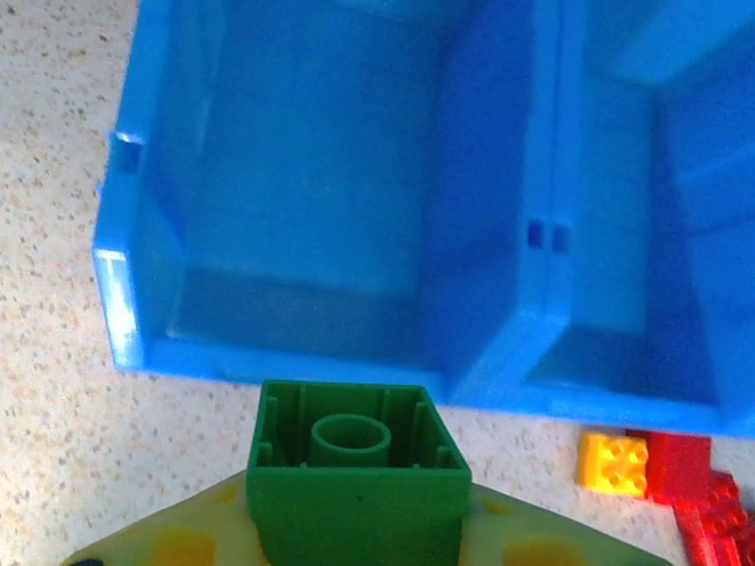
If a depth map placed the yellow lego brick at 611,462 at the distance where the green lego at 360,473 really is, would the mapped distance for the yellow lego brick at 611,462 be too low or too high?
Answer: Too low
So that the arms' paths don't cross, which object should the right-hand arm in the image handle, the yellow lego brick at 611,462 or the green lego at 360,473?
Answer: The yellow lego brick
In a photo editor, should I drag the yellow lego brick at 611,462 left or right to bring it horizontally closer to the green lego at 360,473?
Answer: Left
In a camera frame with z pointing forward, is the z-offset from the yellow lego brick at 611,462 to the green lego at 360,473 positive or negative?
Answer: Negative
